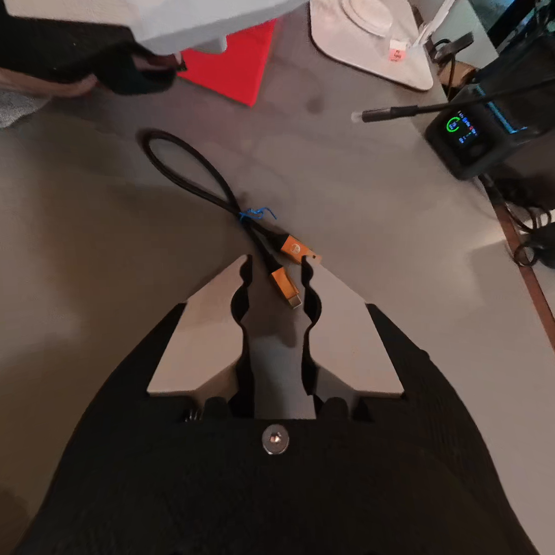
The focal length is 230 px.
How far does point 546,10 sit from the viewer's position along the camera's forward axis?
4.223ft

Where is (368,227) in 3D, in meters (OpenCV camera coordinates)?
(0.077, -0.042, 0.197)

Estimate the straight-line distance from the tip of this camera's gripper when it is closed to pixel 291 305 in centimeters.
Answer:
3.4

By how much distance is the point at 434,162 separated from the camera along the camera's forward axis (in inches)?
9.93

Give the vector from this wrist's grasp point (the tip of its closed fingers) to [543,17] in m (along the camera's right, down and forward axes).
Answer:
(1.515, -1.467, 1.172)

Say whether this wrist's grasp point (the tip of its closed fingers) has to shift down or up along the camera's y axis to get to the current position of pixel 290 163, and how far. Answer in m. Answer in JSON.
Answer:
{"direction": "up", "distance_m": 0.083}

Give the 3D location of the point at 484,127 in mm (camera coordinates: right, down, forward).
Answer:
(192, -140, 217)

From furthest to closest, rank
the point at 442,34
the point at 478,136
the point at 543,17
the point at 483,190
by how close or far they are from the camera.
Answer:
the point at 543,17 → the point at 442,34 → the point at 483,190 → the point at 478,136

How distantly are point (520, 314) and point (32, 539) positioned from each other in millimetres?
314

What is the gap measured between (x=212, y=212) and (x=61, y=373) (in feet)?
0.40

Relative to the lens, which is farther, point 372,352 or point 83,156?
point 83,156

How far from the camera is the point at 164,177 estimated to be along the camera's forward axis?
0.16 m

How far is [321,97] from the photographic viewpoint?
0.24m

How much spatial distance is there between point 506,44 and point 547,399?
7.873 ft

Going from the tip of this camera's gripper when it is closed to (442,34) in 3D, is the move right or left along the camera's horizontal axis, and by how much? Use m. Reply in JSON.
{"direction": "right", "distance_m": 0.260}

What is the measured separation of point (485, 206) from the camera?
25.1cm

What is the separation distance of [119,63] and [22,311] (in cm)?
12.3

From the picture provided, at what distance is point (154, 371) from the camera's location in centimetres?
6.9

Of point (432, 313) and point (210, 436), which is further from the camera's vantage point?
point (432, 313)

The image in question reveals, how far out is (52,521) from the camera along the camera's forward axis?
4.3 centimetres

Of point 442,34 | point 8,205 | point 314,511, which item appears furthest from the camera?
point 442,34

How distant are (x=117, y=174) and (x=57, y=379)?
124mm

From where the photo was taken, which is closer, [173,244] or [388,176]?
[173,244]

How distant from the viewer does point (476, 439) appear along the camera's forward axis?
0.05 meters

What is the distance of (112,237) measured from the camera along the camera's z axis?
0.458 ft

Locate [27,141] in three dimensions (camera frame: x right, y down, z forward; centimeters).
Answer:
(-15.4, -8.4, 14.4)

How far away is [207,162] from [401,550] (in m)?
0.20
